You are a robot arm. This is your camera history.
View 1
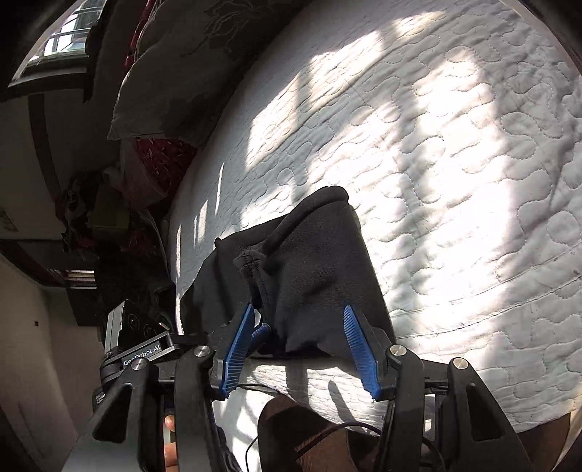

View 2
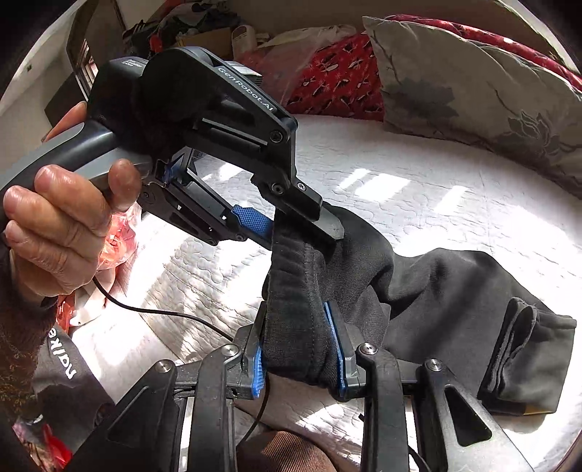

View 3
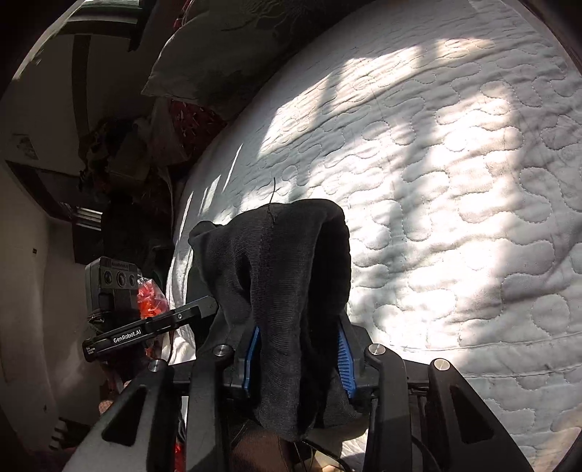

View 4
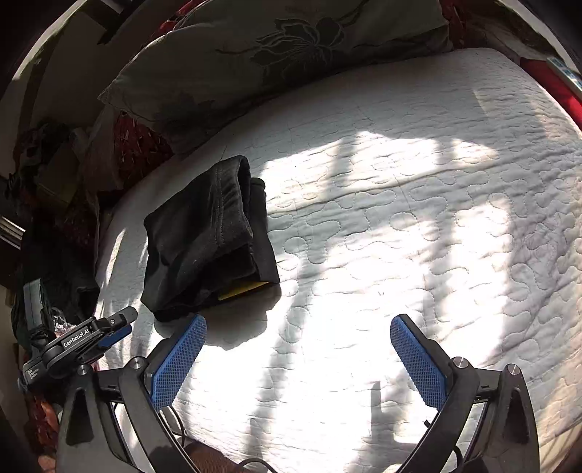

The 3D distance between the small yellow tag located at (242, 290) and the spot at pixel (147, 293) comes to 14.8 cm.
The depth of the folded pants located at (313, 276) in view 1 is 14.6 cm.
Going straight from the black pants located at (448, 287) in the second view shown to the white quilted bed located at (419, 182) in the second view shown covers 17.5 cm.
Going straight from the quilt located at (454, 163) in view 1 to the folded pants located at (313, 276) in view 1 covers 11.3 cm.
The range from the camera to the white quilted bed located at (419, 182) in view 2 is 27.4 cm.
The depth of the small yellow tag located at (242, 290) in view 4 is 19.3 cm.
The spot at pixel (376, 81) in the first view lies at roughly 12.5 cm from the camera.
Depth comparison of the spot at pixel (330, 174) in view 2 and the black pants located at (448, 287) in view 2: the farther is the spot at pixel (330, 174) in view 2.
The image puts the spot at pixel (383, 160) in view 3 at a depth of 12.5 cm.
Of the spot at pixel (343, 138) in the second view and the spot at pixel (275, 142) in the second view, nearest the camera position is the spot at pixel (275, 142) in the second view.
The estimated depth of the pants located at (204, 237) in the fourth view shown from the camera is 18.6 cm.
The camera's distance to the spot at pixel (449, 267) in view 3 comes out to 8.8 cm.
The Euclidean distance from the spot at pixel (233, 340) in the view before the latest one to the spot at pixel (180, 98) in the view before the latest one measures 55.4 cm.
